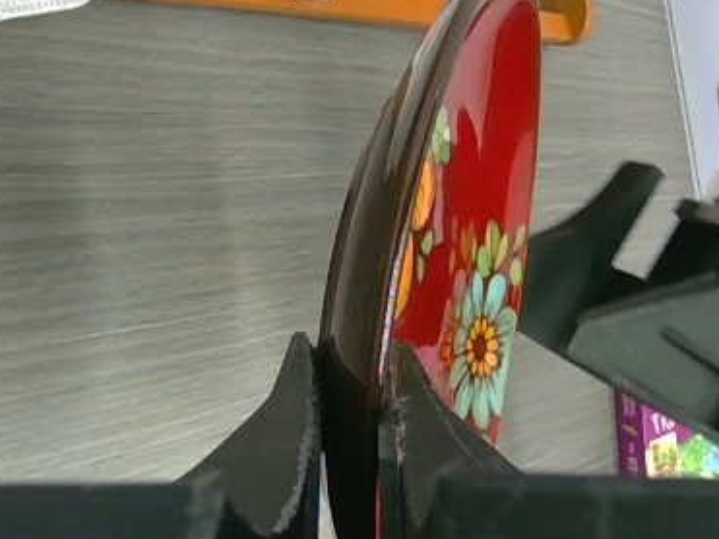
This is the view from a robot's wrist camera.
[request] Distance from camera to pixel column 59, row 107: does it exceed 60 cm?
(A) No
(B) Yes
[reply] (A) No
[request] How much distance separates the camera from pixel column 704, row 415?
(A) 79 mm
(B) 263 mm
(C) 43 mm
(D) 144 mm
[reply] (B) 263 mm
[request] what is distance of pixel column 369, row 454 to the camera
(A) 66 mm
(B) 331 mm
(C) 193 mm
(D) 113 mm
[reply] (D) 113 mm
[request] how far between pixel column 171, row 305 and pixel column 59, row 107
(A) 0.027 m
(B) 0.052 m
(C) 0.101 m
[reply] (C) 0.101 m
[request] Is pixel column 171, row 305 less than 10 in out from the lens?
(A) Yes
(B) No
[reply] (B) No
